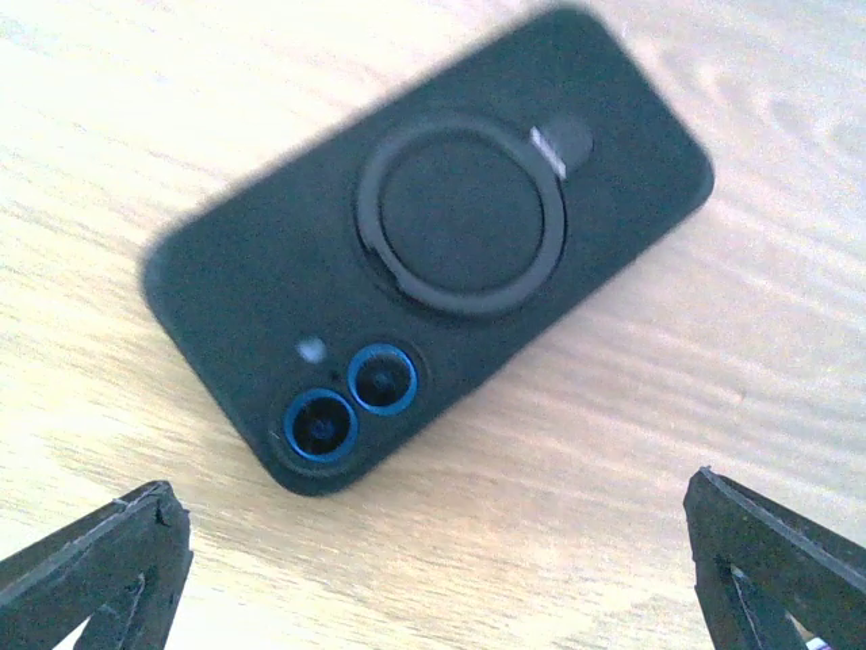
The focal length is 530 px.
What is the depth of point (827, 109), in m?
0.182
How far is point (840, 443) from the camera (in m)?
0.160
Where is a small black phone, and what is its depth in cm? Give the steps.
Pixel: (347, 297)
Endpoints: (352, 126), (514, 351)
Size in the image = sqrt((514 - 352)^2 + (351 - 126)^2) = 277 px
True size ≈ 7.1 cm
Distance = focal length * true size / size in the image = 530 * 7.1 / 277 = 13.6 cm
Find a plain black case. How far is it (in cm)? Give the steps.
Pixel: (268, 271)
Endpoints: (348, 128), (515, 351)
Size in the image = sqrt((515 - 348)^2 + (351 - 128)^2) = 279 px
True size ≈ 7.2 cm
Distance = focal length * true size / size in the image = 530 * 7.2 / 279 = 13.7 cm
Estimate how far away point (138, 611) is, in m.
0.082
